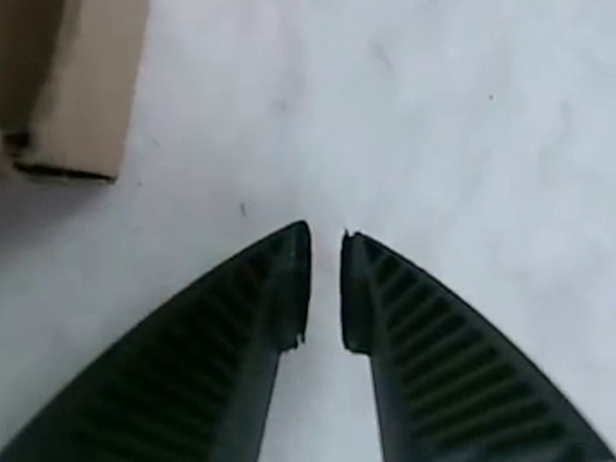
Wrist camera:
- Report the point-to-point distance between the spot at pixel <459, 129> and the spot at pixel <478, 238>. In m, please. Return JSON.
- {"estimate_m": 0.021}
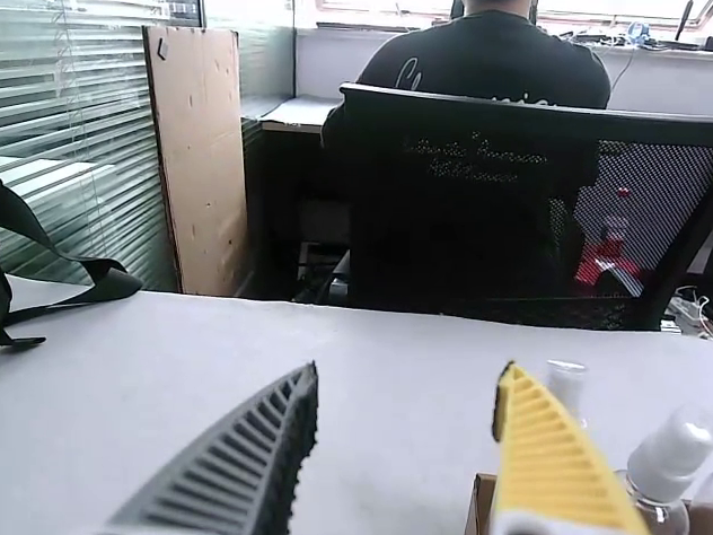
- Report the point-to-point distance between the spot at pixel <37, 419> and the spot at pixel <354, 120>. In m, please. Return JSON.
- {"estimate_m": 0.413}
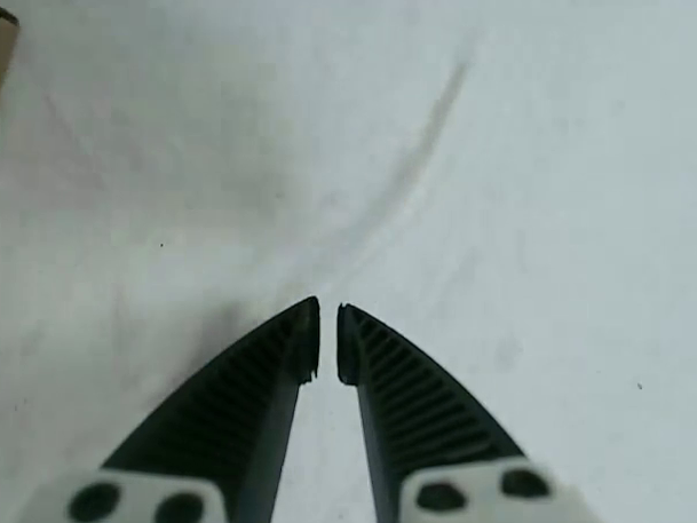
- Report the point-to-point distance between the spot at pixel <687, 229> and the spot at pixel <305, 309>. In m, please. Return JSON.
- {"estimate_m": 0.130}
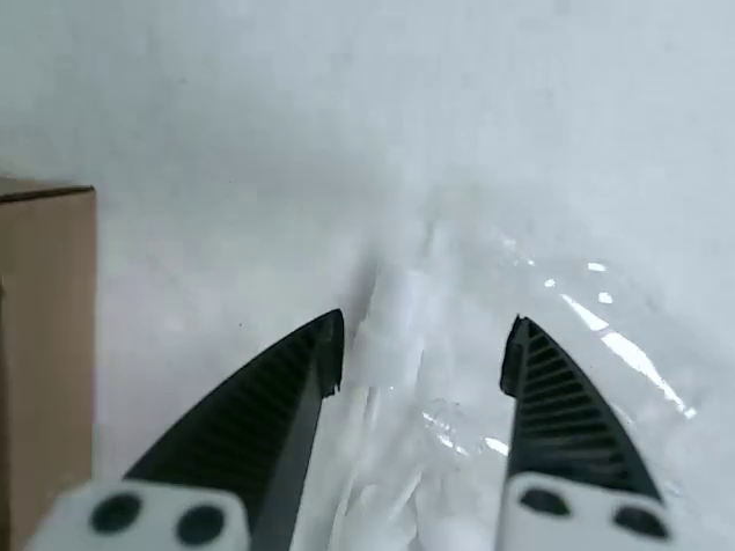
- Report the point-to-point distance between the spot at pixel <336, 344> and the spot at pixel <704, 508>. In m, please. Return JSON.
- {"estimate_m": 0.163}
